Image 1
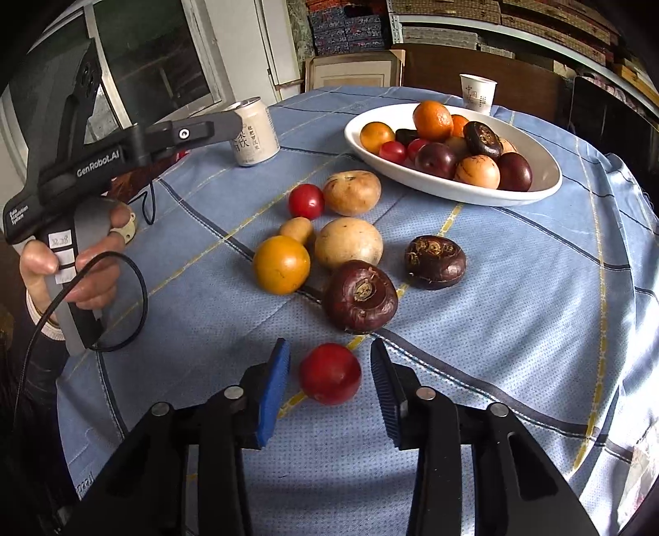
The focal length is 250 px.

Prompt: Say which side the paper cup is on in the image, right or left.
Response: right

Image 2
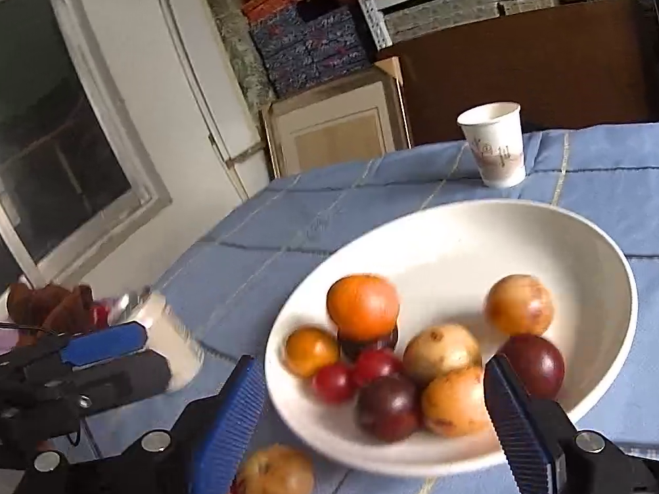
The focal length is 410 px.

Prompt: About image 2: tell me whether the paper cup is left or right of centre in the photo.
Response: right

